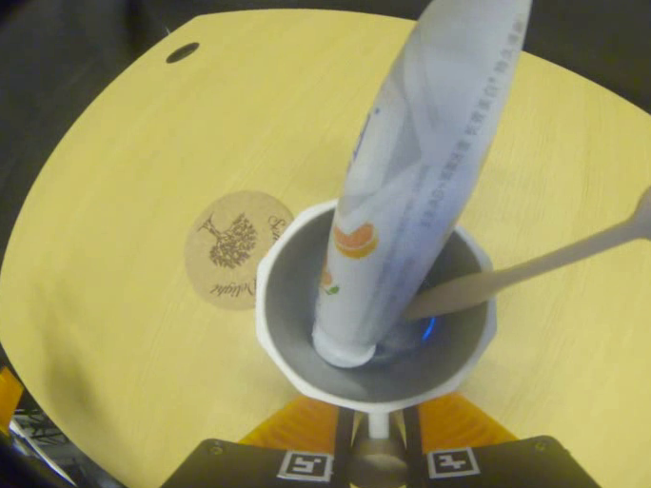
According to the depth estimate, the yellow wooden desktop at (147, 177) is 280 mm from the camera.
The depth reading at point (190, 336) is 216 mm.
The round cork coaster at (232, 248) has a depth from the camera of 228 mm.
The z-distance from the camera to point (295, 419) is 97 mm.
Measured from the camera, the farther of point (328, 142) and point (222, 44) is point (222, 44).
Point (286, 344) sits 111 mm from the camera.
